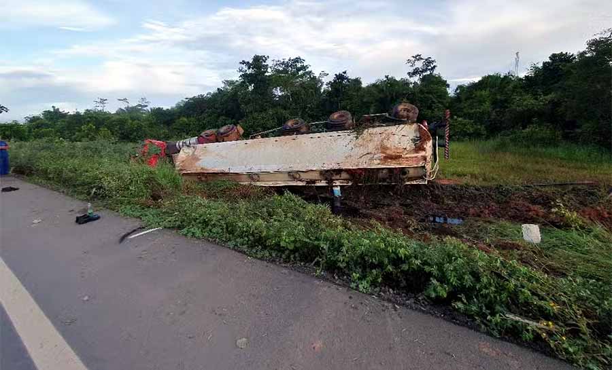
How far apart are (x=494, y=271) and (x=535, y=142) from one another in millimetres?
11779

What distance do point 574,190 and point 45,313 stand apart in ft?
25.9

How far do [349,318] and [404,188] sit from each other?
4.14 meters

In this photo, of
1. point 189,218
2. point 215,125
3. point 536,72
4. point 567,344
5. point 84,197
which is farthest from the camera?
point 215,125

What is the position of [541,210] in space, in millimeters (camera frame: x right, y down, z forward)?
(3685, 394, 4816)

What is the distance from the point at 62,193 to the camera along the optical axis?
20.1ft

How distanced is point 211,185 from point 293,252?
360 cm

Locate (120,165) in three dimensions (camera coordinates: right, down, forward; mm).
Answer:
(-3761, -399, 6227)

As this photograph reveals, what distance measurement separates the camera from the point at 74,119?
76.6ft

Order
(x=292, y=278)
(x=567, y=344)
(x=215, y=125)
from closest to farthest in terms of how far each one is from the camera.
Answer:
(x=567, y=344) → (x=292, y=278) → (x=215, y=125)

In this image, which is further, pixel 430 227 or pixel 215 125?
pixel 215 125

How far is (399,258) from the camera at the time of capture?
8.17ft

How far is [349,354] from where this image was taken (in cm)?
186

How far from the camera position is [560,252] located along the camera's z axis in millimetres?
3117

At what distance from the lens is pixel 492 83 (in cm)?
1939

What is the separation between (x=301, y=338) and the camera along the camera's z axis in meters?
2.00

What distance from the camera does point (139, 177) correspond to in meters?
5.36

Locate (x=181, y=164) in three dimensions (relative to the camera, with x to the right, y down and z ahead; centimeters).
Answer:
(-277, -45, 687)

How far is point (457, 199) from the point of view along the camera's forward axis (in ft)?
19.4

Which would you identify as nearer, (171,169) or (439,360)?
(439,360)

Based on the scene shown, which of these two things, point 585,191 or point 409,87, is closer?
point 585,191

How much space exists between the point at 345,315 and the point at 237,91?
22.3 metres

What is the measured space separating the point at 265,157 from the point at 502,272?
15.2ft
